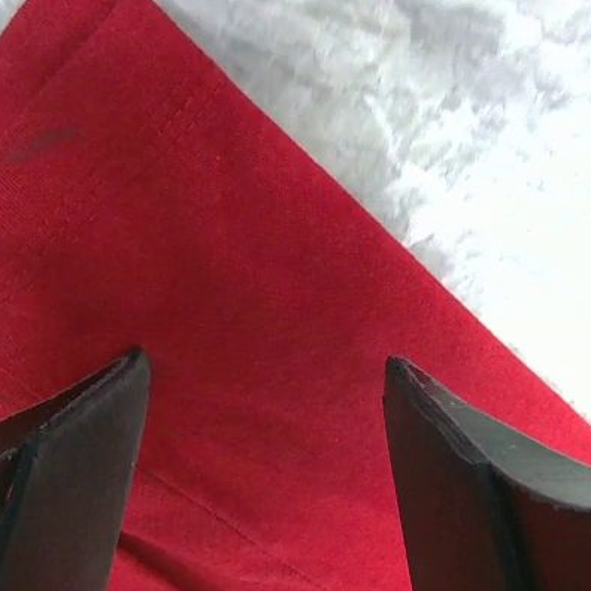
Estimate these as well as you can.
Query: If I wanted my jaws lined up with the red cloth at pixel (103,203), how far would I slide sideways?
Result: Just about 36 mm to the left.
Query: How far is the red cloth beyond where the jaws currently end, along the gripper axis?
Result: Roughly 20 mm.
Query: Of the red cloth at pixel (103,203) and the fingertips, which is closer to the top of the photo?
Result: The red cloth at pixel (103,203) is nearer the top of the photo than the fingertips.
